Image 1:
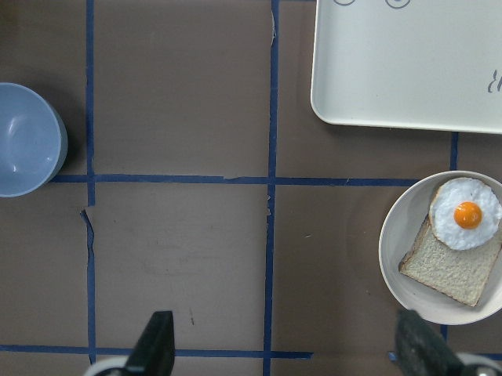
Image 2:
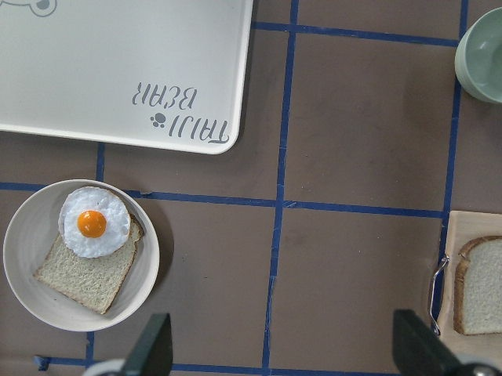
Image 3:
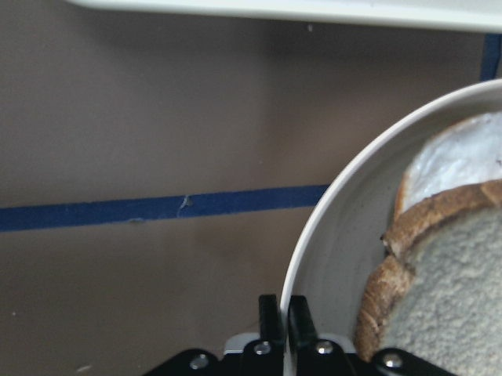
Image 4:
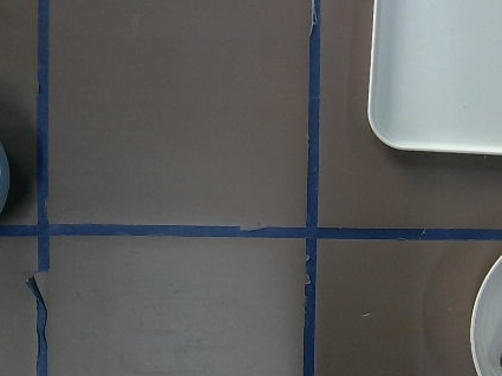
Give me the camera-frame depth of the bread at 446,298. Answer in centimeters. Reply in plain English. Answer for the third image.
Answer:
14.2 centimetres or so.
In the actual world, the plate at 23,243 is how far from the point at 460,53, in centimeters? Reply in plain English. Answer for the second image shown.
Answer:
61.7 centimetres
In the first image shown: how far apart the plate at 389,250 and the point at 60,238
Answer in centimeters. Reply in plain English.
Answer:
Close to 43.7 centimetres.
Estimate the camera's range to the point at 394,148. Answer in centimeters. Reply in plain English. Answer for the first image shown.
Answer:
48.0 centimetres.
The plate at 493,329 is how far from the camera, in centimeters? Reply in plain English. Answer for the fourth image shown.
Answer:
46.5 centimetres.
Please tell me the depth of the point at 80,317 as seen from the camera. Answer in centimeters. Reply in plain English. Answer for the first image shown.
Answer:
About 49.7 centimetres from the camera.
